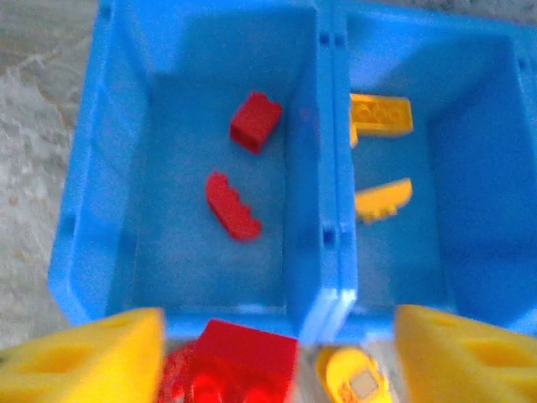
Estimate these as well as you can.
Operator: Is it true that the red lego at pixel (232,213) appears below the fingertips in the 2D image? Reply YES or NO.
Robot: NO.
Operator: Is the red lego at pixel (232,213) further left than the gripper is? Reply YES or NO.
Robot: YES
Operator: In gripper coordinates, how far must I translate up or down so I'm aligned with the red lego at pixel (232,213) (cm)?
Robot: The up/down move of the end effector in its own frame that lines it up with the red lego at pixel (232,213) is 5.1 cm down.
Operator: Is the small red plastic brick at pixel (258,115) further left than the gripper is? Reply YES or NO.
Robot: YES
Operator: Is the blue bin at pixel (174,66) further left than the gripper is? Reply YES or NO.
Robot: YES
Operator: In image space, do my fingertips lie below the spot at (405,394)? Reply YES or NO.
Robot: NO.
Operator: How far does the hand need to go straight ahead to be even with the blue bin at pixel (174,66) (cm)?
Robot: Along the tool axis, the blue bin at pixel (174,66) sits beyond the tool tip by 23.3 cm.
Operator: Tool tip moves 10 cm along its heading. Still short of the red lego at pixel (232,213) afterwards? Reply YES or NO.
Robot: YES
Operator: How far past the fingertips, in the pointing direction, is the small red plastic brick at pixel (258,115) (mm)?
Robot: The fingertips would draw even with the small red plastic brick at pixel (258,115) after a forward move of 225 mm.
